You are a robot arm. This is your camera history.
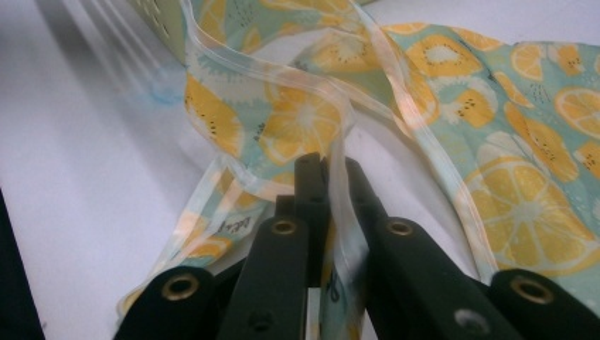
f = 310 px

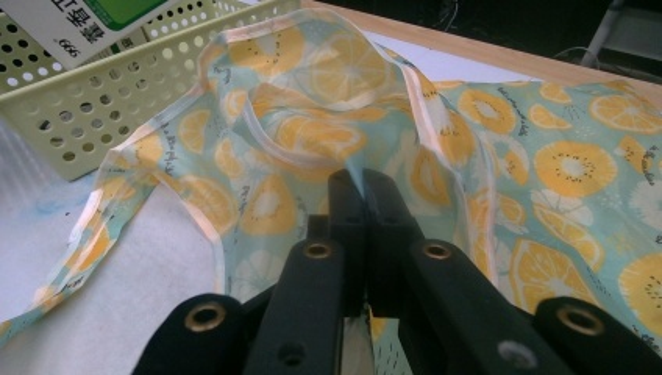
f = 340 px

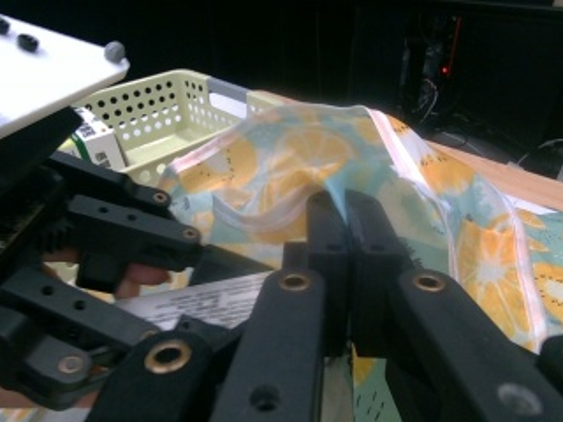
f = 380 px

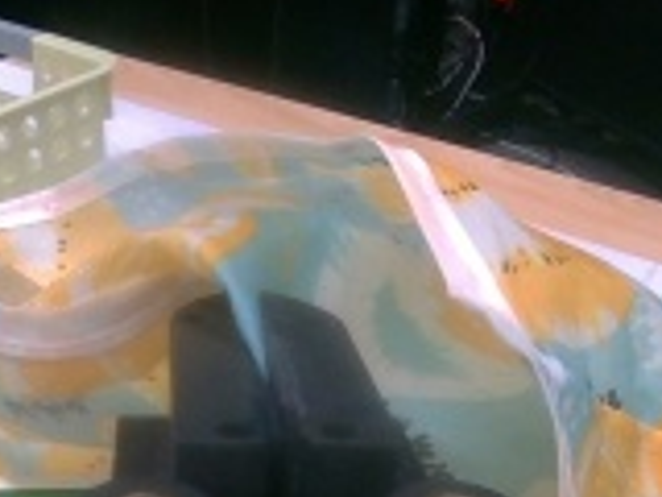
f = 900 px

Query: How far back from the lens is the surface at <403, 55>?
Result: 200.0 centimetres.
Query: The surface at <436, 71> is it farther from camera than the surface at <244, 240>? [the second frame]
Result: Yes.
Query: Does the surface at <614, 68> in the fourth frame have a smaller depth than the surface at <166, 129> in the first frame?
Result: No.
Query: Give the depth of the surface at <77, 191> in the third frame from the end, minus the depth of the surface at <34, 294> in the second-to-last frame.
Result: 15.4 centimetres.
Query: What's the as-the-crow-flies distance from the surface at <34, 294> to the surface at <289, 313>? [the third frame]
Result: 9.0 centimetres.
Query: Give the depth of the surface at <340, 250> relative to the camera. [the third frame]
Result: 8.0 centimetres.
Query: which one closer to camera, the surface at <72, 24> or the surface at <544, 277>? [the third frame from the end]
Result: The surface at <544, 277>.
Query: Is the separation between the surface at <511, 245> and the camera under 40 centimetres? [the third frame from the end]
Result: Yes.
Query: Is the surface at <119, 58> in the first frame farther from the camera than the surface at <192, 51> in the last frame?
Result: No.
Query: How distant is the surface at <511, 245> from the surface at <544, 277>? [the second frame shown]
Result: 2.4 centimetres.
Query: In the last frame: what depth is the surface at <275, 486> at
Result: 8.1 centimetres.
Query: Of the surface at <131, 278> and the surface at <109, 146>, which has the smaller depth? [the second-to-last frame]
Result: The surface at <131, 278>.
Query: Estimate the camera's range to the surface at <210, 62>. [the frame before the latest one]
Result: 142.3 centimetres.
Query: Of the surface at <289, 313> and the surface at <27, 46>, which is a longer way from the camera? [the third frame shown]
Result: The surface at <27, 46>.
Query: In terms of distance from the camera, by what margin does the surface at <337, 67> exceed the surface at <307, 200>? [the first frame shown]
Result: 8.4 centimetres.
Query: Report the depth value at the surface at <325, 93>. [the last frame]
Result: 168.5 centimetres.
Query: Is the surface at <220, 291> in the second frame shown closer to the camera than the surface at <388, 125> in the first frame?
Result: No.
